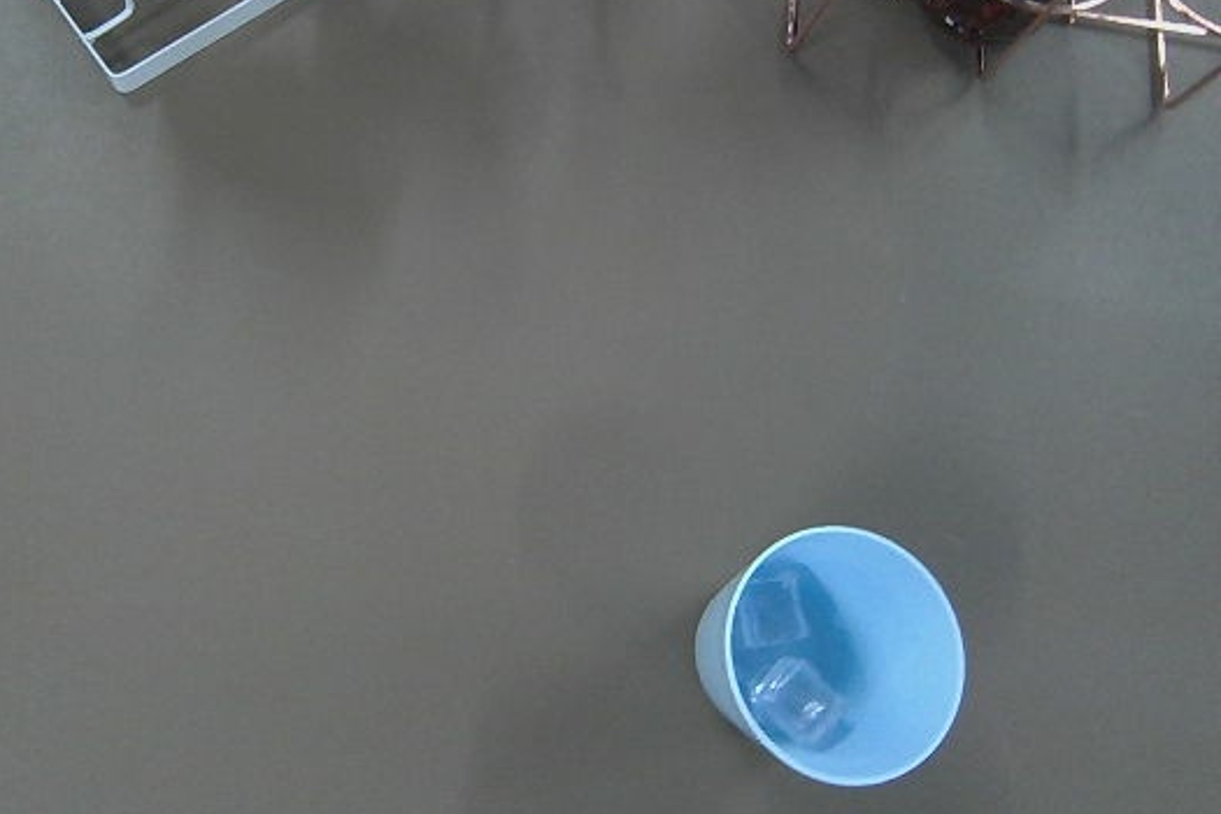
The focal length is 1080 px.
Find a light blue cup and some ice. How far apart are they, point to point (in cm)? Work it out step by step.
Light blue cup: pixel (898, 638), depth ~ 36.9 cm
Ice: pixel (794, 703), depth ~ 38.6 cm
Difference across the image ~ 4.2 cm
Depth difference = 38.6 - 36.9 = 1.7 cm
Straight-line distance = sqrt(difference across the image**2 + depth difference**2) = sqrt(4.2**2 + 1.7**2) = 4.5 cm
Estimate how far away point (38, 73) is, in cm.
47.9
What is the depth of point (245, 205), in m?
0.463
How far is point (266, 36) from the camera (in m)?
0.489
